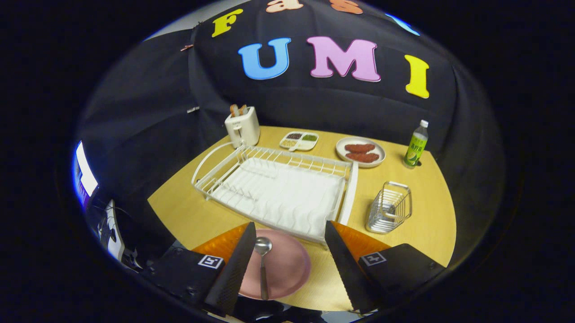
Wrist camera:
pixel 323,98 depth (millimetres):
675
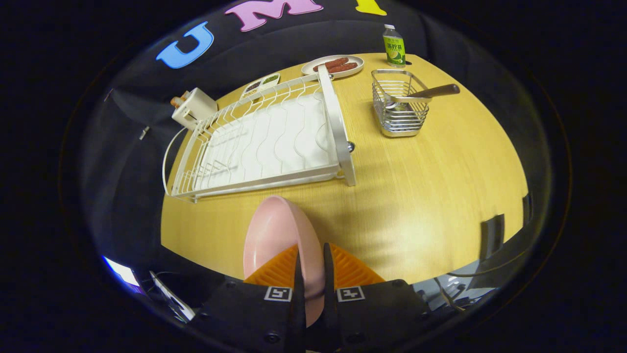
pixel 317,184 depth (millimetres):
246
